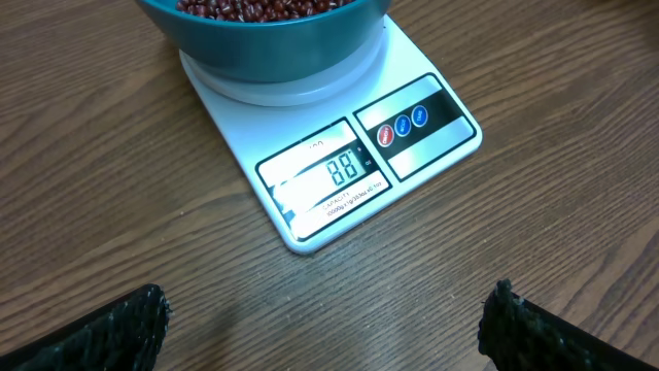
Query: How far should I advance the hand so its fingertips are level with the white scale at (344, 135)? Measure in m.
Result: 0.136m
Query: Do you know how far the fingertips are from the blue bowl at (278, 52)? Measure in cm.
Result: 12.0cm
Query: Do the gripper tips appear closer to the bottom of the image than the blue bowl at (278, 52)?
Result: yes
